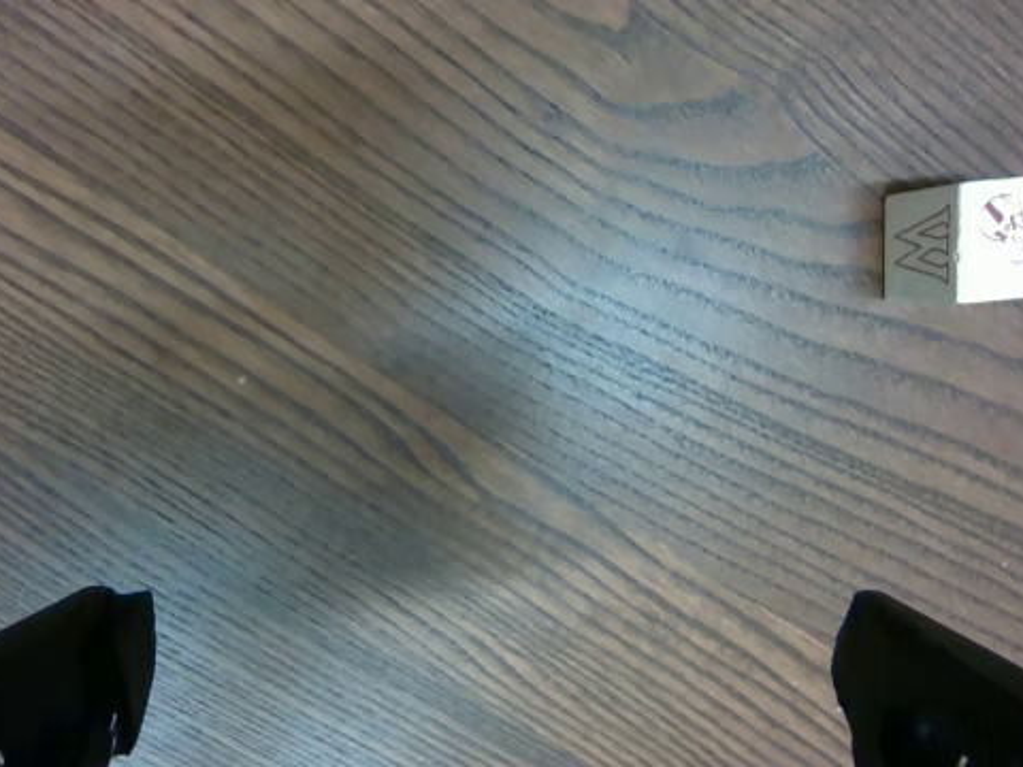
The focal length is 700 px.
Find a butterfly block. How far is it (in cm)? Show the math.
Position in the image: (979, 231)
Edges: (973, 183), (982, 302)
Span in the image = √((982 - 973)² + (302 - 183)²) = 119 px
True span ≈ 3.1 cm
Depth = focal length × true span / span in the image = 700 × 3.1 / 119 = 18.2 cm
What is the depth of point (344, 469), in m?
0.200
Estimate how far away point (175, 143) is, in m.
0.185
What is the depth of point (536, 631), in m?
0.212
